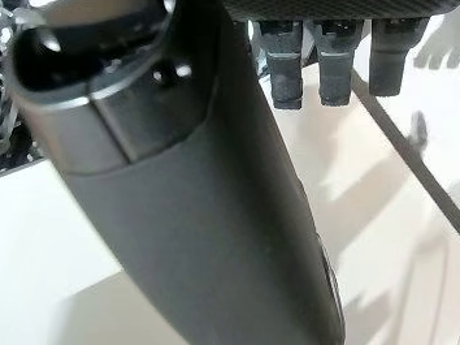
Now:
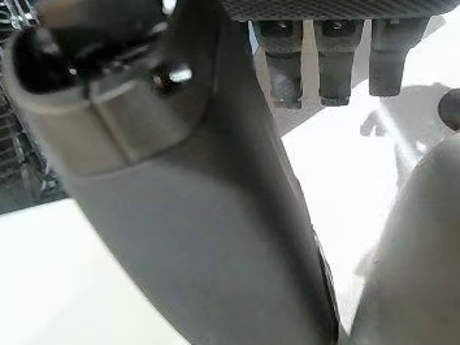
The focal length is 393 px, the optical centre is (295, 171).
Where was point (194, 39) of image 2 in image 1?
on the gripper
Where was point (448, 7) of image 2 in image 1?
on the gripper
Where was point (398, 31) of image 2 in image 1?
on the gripper
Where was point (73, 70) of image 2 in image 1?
on the gripper
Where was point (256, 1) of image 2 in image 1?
on the gripper
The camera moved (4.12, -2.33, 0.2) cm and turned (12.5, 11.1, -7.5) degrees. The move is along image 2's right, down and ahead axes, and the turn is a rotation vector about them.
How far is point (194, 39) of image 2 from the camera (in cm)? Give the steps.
Match in image 1: it moves with the camera, so can't triangulate
Estimated depth ≈ 4.8 cm
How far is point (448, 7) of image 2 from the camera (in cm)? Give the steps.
Match in image 1: it moves with the camera, so can't triangulate
Estimated depth ≈ 8.0 cm
